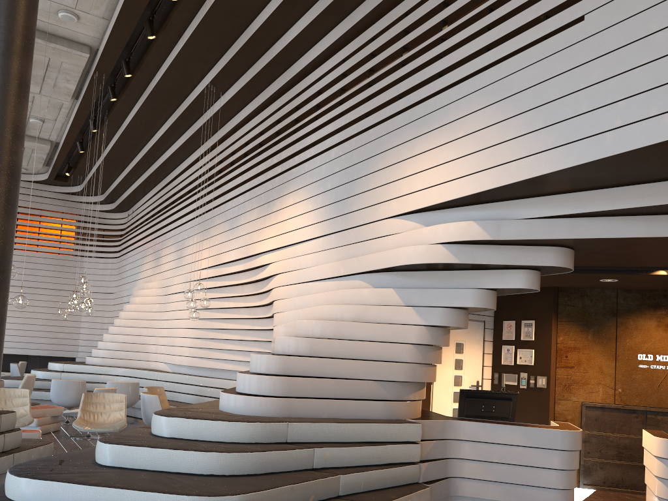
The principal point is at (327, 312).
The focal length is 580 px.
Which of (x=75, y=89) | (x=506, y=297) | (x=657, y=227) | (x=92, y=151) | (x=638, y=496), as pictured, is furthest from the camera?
(x=92, y=151)

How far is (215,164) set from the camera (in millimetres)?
10720

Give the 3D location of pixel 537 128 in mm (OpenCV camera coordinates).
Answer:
(1571, -1373, 4293)

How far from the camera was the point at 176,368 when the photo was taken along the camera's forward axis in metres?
11.6

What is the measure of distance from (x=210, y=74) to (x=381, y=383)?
20.1 ft

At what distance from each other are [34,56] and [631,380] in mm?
10178

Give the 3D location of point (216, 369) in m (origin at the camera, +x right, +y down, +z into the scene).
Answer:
(-2.06, 1.05, 10.65)

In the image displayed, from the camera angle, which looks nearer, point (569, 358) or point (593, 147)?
point (593, 147)

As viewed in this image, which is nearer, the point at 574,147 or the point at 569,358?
the point at 574,147

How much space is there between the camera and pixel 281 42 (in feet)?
24.7

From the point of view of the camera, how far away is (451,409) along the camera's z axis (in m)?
7.81

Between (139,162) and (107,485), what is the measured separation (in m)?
11.0

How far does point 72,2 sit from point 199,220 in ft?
13.1

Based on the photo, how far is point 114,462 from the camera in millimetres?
4170

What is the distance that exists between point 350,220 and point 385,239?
2.38 feet

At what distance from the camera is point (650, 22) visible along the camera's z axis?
3620mm

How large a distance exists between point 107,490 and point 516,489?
366 cm

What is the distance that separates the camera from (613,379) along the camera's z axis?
23.8 ft

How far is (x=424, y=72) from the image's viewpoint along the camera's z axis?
5.51m

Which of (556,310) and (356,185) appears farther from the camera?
(556,310)

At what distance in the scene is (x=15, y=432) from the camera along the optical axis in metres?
5.64

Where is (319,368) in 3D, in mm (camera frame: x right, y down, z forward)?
(-73, 509, 5217)

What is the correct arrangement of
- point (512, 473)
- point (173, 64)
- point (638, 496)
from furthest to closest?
point (173, 64), point (638, 496), point (512, 473)
